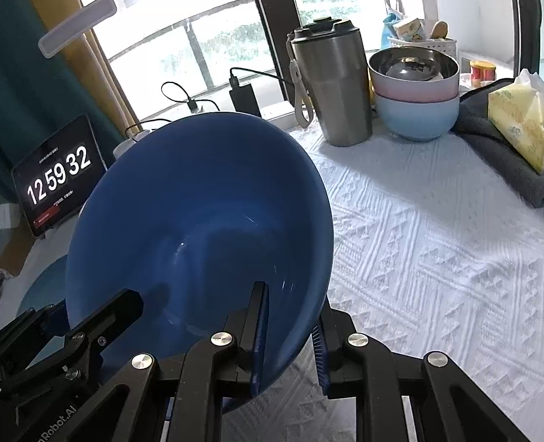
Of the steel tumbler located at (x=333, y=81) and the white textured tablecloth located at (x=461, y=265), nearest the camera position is the white textured tablecloth.
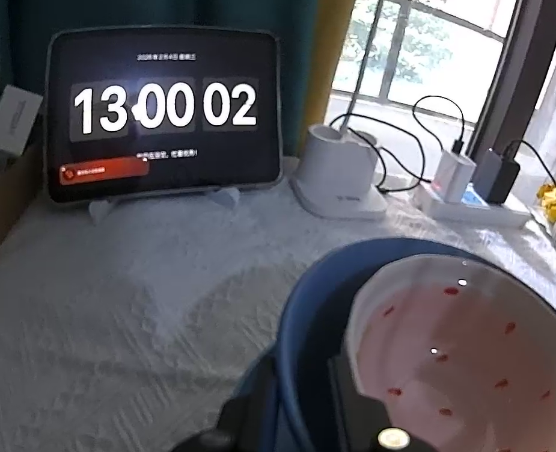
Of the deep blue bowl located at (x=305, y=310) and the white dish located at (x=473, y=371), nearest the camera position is the deep blue bowl.
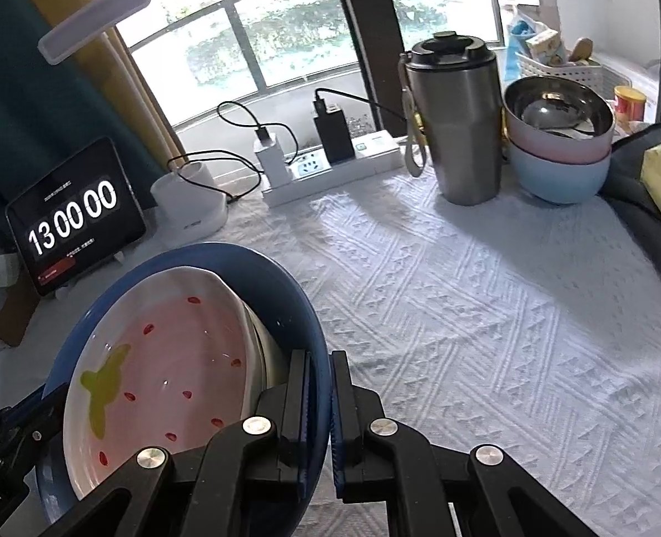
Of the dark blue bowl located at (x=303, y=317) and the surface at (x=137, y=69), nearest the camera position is the dark blue bowl located at (x=303, y=317).
